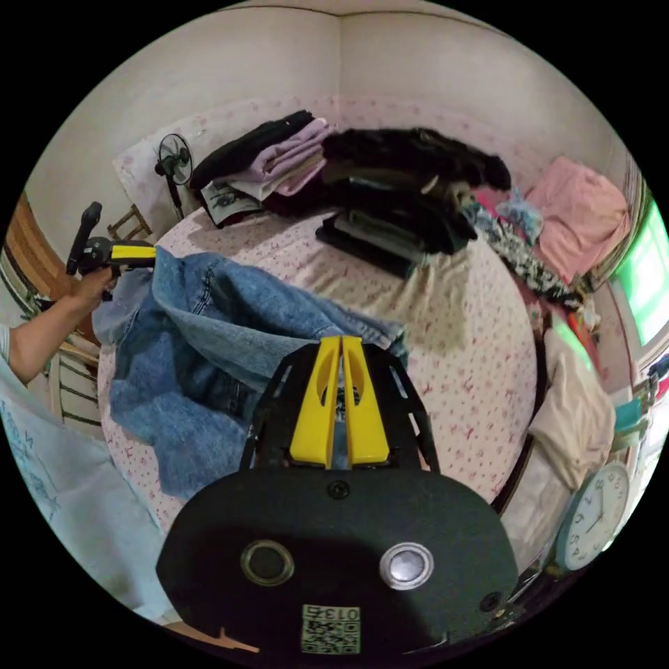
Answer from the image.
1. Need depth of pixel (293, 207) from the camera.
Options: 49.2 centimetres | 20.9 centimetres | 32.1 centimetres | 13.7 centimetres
49.2 centimetres
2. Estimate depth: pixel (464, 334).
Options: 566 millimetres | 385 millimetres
385 millimetres
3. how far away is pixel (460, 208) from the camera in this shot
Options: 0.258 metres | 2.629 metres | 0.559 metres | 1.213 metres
0.258 metres
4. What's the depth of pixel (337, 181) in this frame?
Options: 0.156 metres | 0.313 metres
0.313 metres
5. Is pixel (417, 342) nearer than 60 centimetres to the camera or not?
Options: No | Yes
Yes
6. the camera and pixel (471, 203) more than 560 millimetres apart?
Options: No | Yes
No
